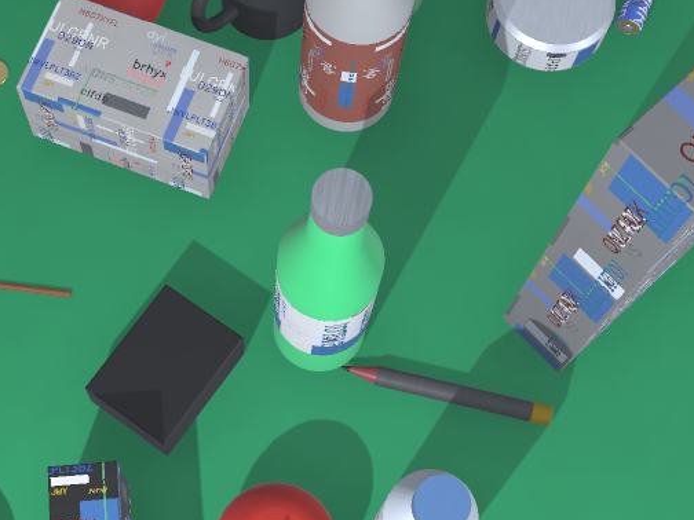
Work out how far pixel (219, 297) is from the camera's viewpoint. Answer in a sentence.
It's 88.1 centimetres away.
Work out how far pixel (311, 2) is from the camera's viewpoint. Answer in a sentence.
It's 79.8 centimetres away.
Work out how far pixel (344, 47) is from the camera's viewpoint. Answer in a sentence.
It's 81.5 centimetres away.
Work out how far pixel (98, 83) is from the camera's viewpoint. Answer in a sentence.
It's 84.4 centimetres away.
Work out how far pixel (413, 168) is from the camera's viewpoint. Answer in a sentence.
It's 92.1 centimetres away.
